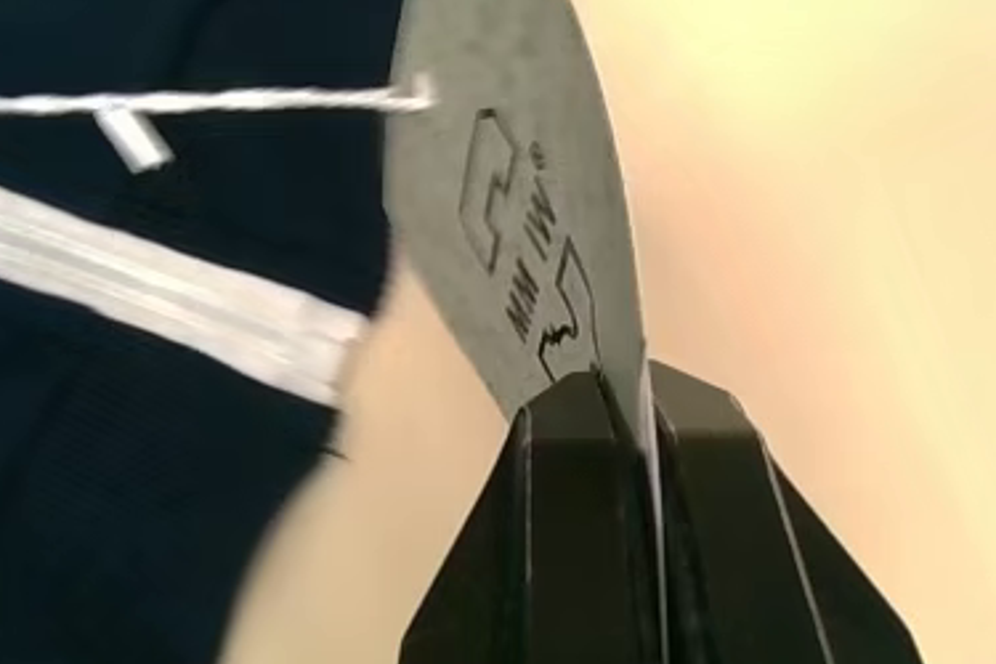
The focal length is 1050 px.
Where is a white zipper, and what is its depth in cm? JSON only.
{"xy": [288, 338], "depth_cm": 16.5}
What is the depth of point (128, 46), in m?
0.173
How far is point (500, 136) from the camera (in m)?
0.111
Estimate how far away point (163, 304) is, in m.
0.164
